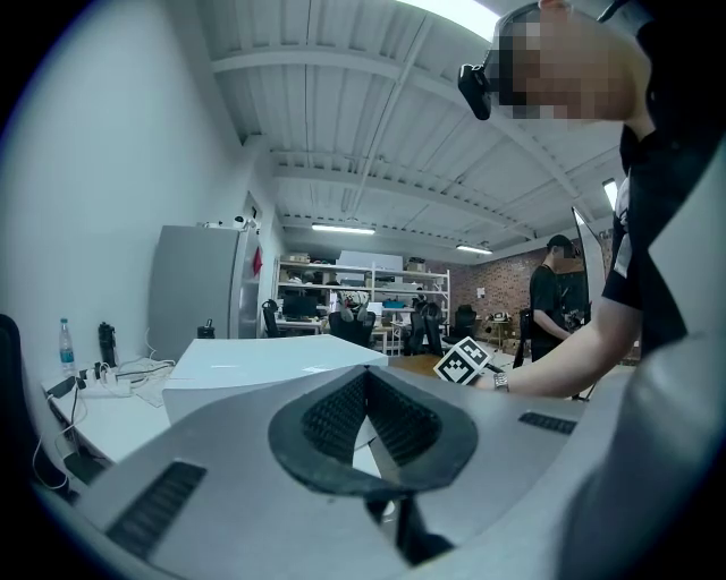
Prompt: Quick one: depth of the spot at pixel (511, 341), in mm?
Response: Approximately 3101 mm

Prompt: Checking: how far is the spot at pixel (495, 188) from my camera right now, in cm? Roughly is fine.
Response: Approximately 205 cm

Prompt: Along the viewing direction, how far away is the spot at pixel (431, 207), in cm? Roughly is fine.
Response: Approximately 290 cm

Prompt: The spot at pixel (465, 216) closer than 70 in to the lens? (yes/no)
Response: No

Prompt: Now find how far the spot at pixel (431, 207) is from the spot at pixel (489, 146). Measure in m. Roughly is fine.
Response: Approximately 1.54 m

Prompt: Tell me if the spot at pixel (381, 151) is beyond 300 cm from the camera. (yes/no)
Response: No

